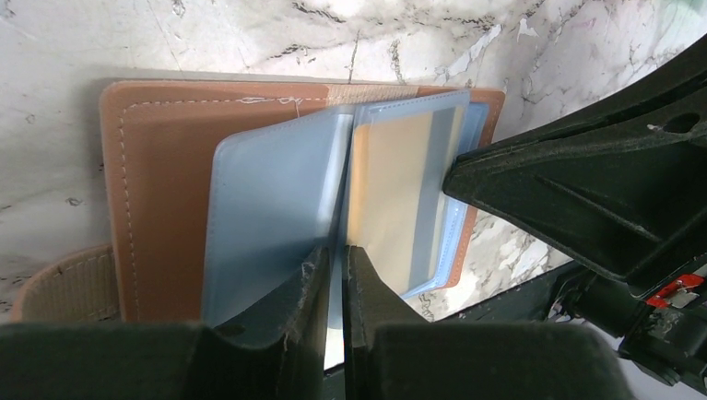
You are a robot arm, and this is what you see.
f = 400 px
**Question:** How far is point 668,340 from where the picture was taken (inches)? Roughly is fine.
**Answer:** The camera is 16in from point 668,340.

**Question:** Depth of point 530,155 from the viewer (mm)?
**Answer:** Its depth is about 148mm.

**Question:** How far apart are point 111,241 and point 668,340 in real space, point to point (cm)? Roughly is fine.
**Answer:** Best guess: 50cm.

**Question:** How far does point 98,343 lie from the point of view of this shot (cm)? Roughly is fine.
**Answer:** The depth is 3cm.

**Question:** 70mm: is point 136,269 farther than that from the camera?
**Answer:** Yes

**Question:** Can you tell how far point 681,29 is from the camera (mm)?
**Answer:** Estimated at 314mm.

